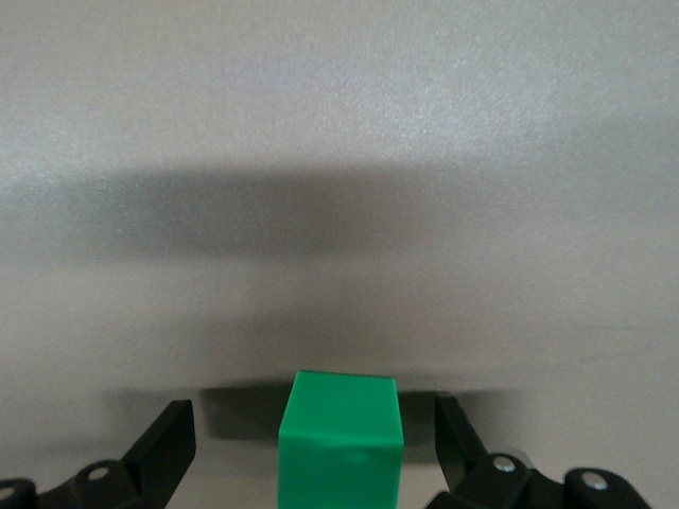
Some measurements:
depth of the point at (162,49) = 12.1 centimeters
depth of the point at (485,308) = 13.4 centimeters
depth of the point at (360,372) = 14.2 centimeters
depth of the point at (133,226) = 13.4 centimeters
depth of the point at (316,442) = 11.3 centimeters
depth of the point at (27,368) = 14.8 centimeters
